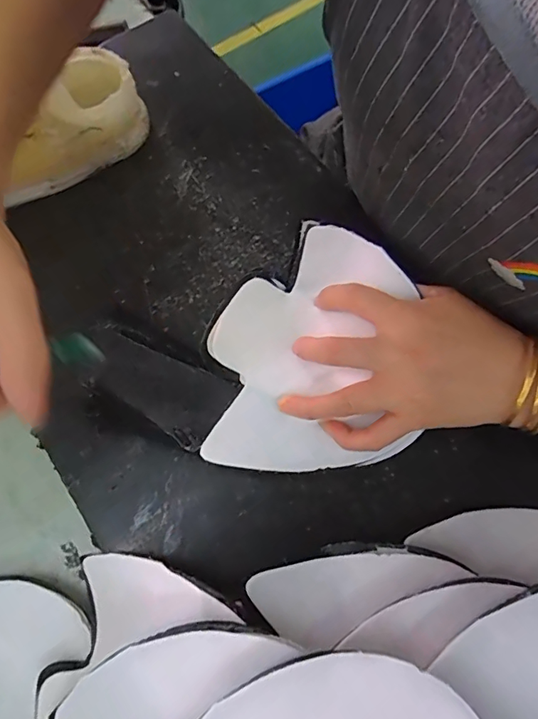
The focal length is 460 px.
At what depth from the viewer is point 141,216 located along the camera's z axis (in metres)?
0.37

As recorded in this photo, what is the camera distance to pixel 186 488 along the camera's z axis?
297 millimetres

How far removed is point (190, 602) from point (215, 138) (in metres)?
0.35

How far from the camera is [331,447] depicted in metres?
0.29

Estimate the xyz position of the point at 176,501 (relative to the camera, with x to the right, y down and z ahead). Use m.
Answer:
(-0.059, 0.091, 0.293)

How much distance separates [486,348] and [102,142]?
0.32 m

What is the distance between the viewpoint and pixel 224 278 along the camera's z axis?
348 millimetres

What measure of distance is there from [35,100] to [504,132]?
22.2cm

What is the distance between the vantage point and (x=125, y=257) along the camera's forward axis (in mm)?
355

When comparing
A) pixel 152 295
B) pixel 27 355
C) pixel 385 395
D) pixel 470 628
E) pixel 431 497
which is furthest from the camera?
pixel 152 295

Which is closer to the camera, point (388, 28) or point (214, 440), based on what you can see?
point (388, 28)

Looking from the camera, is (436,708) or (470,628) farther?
(470,628)

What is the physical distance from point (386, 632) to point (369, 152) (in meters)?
0.26

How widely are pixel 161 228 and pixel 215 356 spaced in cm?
12.8

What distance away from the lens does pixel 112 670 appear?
9.25 inches

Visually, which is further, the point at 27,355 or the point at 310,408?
the point at 310,408

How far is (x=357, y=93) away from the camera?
243 millimetres

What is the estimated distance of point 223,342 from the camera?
310 mm

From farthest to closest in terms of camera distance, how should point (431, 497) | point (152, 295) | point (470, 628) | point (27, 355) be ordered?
point (152, 295) > point (431, 497) > point (470, 628) > point (27, 355)

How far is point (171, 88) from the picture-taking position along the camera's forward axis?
41.2 centimetres

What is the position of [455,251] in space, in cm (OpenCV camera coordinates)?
(11.0, -6.3, 27.0)

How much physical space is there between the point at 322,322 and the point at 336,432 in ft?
0.25

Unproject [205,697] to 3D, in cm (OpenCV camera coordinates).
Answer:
(-3.0, 15.6, 21.3)
